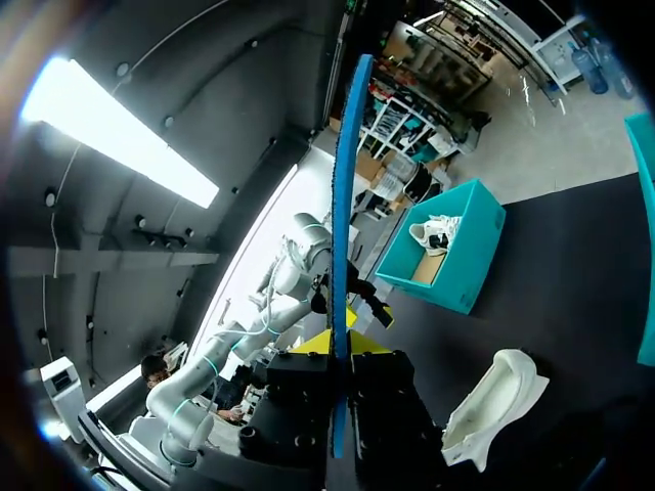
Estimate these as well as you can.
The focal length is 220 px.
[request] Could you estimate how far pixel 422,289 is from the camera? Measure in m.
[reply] I'd estimate 0.482 m.
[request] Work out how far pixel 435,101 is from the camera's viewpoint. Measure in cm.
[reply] Roughly 232.5 cm.
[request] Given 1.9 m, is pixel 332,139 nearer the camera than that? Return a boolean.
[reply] false
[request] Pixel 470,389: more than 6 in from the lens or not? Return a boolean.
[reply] true
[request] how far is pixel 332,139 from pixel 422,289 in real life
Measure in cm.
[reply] Around 517.9 cm.
